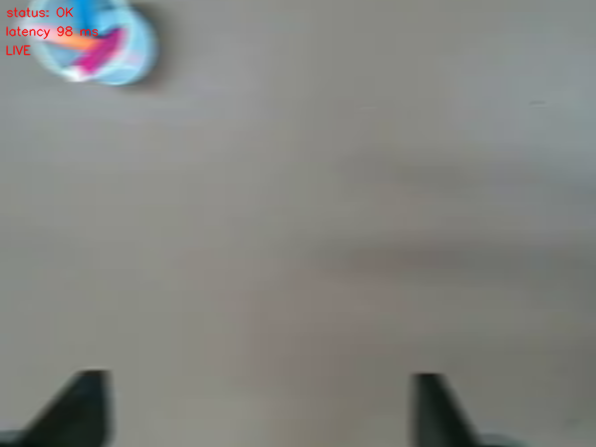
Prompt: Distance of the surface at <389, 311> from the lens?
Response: About 0.619 meters from the camera.

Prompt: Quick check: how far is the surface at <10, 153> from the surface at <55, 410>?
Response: Somewhere around 0.553 meters.

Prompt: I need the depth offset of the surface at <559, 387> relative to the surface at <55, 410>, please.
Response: I'd say 0.521 meters.

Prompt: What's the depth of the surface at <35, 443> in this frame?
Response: Maybe 0.108 meters.

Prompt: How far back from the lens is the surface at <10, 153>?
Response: It's about 0.582 meters away.

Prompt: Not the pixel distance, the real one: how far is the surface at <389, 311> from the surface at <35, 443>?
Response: About 0.540 meters.

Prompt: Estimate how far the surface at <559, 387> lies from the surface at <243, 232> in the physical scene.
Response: Roughly 0.429 meters in a straight line.

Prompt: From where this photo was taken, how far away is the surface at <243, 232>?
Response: 0.600 meters.

